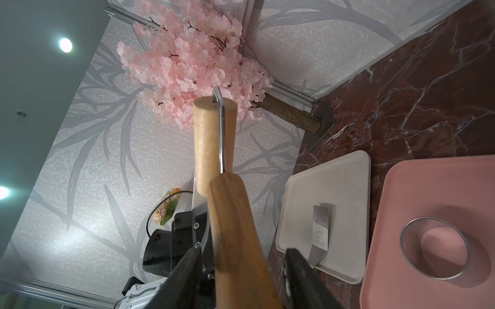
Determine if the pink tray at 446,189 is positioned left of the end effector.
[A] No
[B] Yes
A
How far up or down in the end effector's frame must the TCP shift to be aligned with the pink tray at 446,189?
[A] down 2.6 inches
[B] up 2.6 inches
A
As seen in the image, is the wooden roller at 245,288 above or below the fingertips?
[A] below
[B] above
A
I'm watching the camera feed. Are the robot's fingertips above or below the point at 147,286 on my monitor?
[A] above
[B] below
A
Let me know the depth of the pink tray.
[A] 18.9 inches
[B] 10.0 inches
B
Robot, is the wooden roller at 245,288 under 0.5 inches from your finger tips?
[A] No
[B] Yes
A
